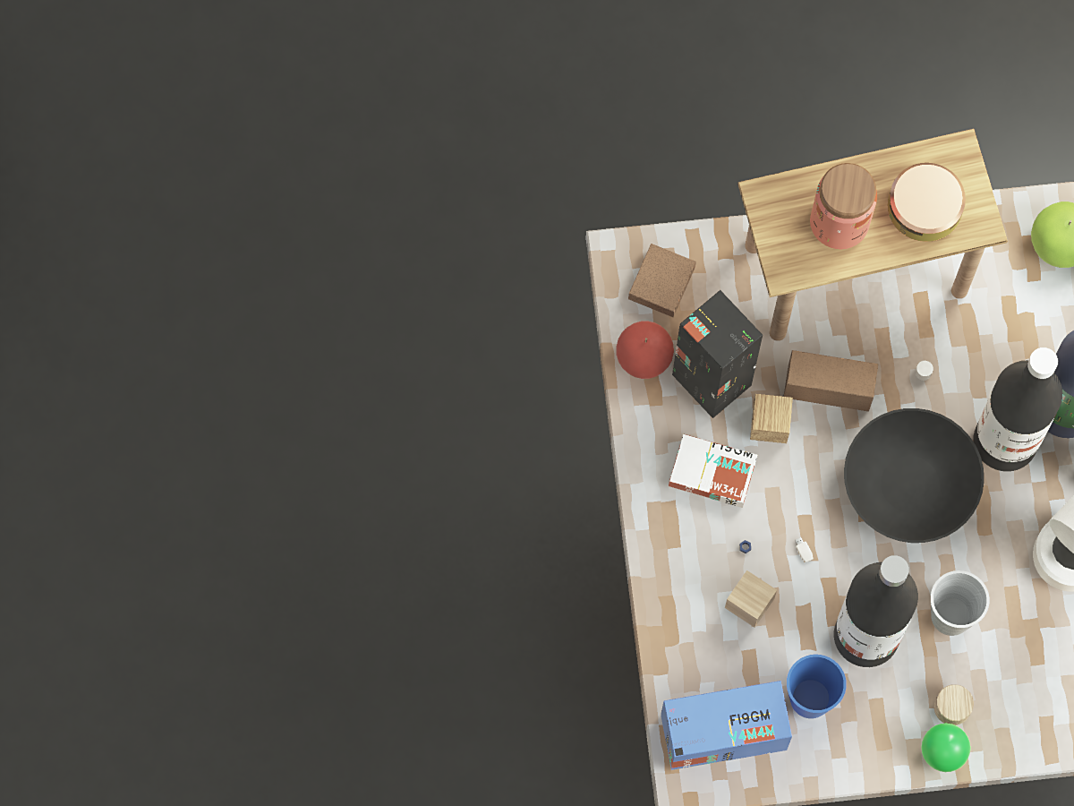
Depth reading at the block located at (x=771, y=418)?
13.2ft.
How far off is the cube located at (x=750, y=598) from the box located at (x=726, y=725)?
0.5ft.
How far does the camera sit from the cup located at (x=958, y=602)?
13.1ft.
